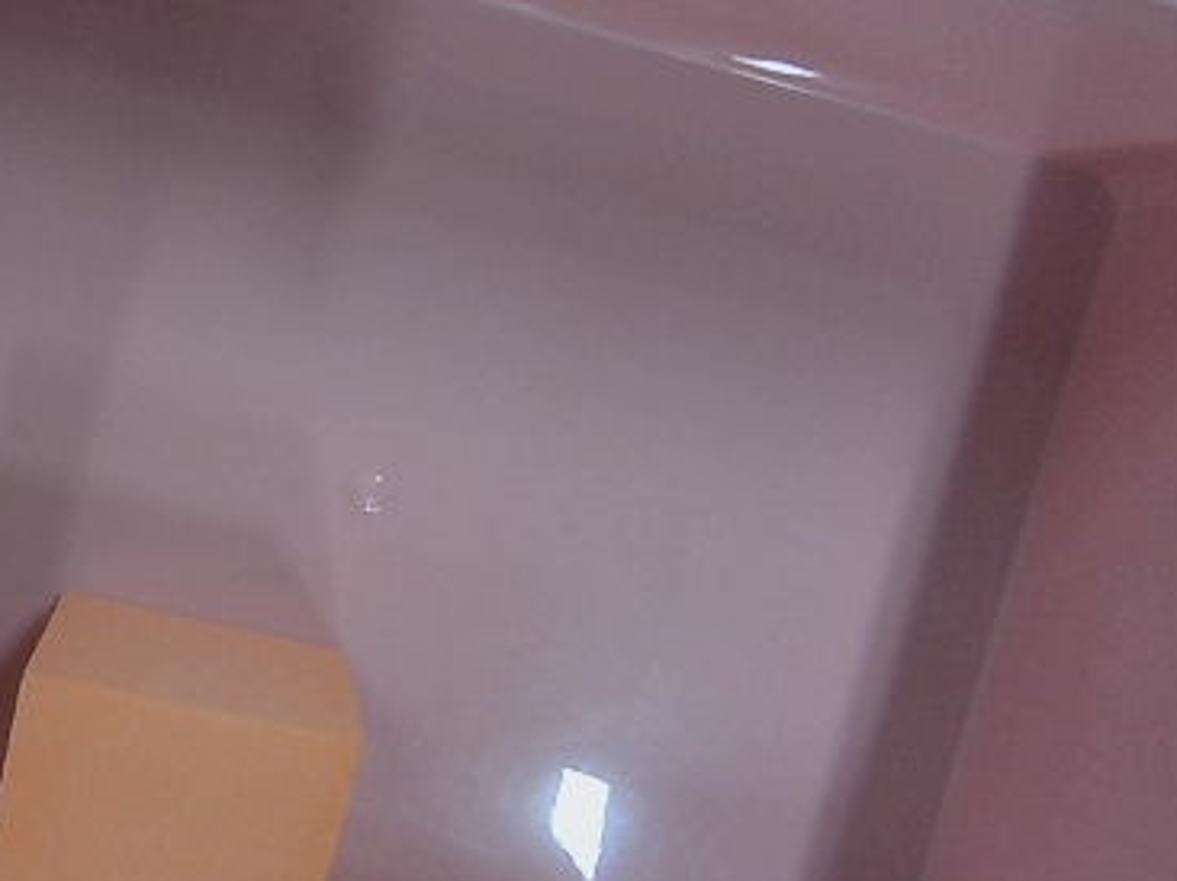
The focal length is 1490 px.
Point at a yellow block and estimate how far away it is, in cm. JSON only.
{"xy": [178, 770], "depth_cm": 27.3}
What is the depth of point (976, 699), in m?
0.35
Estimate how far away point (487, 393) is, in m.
0.33
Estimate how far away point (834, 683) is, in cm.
34.4
